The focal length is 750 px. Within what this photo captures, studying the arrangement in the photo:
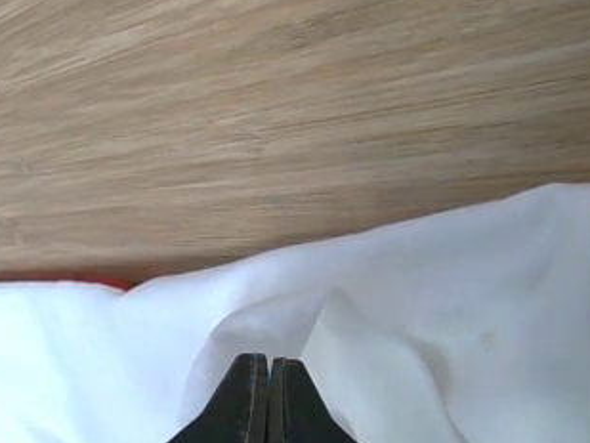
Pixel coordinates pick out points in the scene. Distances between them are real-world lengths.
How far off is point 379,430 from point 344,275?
40mm

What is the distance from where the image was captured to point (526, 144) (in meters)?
0.144

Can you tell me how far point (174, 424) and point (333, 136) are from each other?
129 millimetres

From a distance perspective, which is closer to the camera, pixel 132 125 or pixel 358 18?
pixel 358 18

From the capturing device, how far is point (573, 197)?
13.6 centimetres

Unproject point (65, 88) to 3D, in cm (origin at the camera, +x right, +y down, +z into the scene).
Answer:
(-7.2, -4.1, 23.7)

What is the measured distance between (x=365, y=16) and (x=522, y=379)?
0.270 feet

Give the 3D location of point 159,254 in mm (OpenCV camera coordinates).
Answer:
(-43, 11, 236)

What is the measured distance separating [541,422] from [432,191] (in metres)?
0.054

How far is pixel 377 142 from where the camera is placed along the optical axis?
0.544ft

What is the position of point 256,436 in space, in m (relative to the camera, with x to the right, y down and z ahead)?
(-0.005, 0.028, 0.097)

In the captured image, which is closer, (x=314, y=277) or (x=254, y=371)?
(x=254, y=371)

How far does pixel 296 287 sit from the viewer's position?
0.634ft

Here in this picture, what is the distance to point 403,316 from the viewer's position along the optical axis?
0.569 feet

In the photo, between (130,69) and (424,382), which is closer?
(424,382)

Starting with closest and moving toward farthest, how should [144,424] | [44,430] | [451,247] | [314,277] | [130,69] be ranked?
[451,247]
[314,277]
[130,69]
[144,424]
[44,430]

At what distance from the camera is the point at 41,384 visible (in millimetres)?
318

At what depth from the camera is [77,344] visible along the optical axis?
28.0cm

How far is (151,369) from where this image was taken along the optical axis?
0.250 m

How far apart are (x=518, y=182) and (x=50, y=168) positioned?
0.565 feet

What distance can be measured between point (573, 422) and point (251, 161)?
0.099 meters

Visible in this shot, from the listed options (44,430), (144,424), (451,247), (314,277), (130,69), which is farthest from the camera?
(44,430)

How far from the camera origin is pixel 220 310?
0.212 metres
